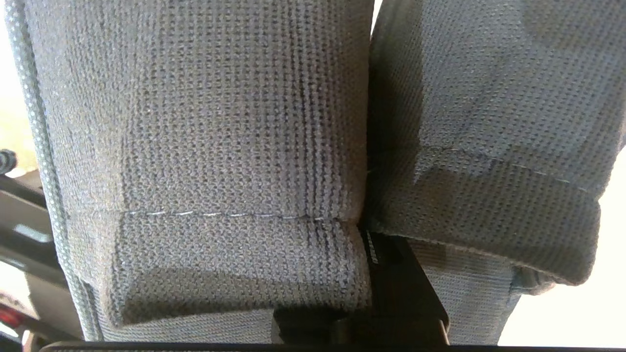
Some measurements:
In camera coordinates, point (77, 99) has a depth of 76 mm.
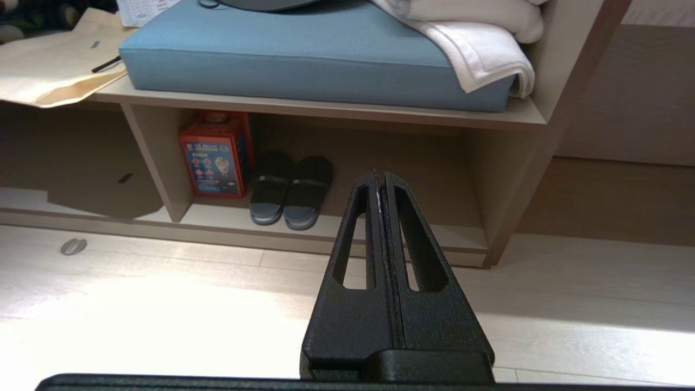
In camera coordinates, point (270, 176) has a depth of 979 mm.
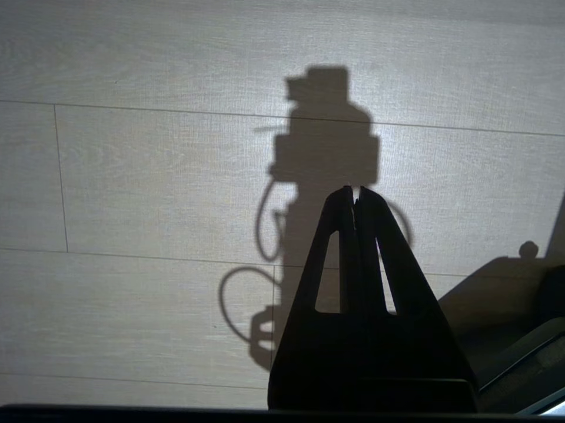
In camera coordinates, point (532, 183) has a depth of 469 mm.
